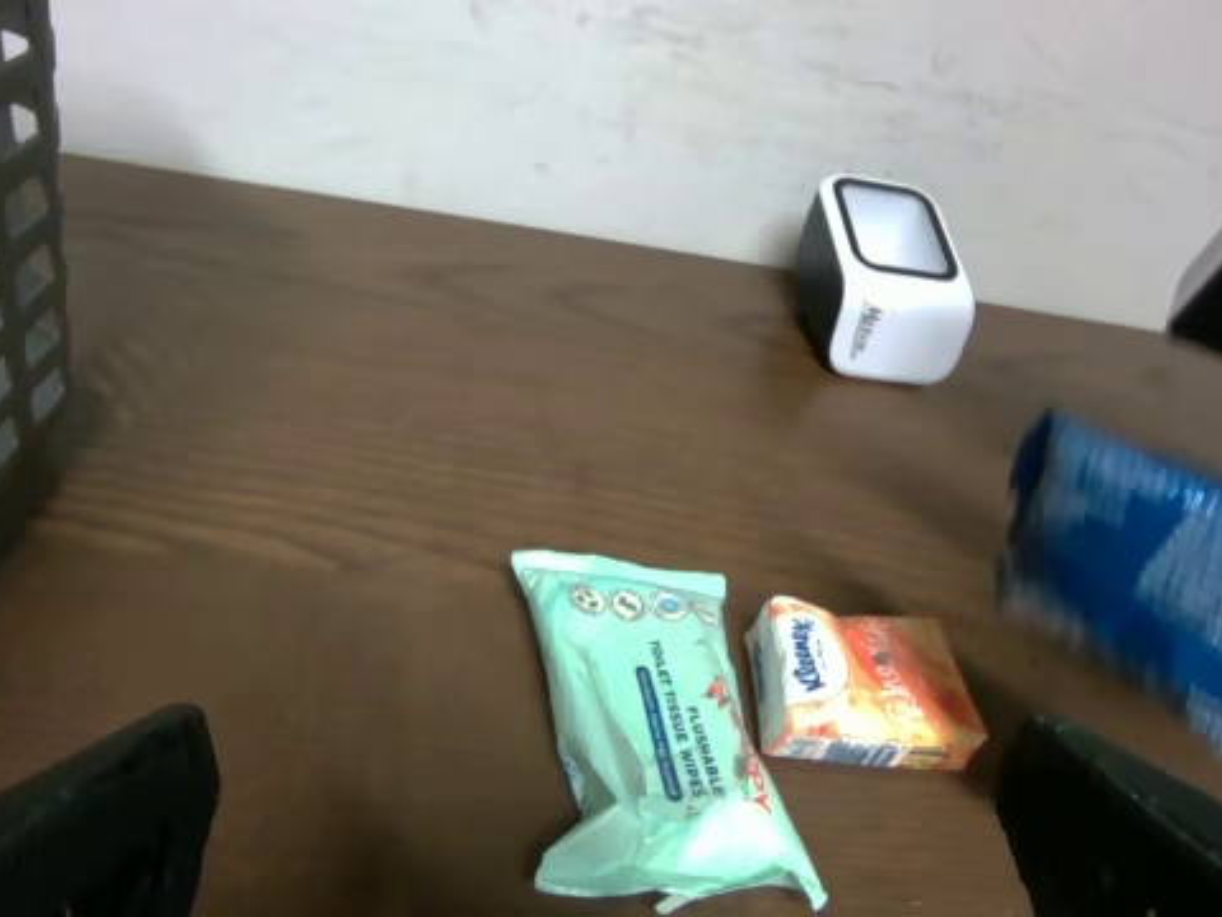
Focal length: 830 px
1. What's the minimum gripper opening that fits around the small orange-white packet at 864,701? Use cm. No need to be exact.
5cm
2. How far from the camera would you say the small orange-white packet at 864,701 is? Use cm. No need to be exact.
28cm
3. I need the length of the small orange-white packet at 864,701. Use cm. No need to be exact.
8cm
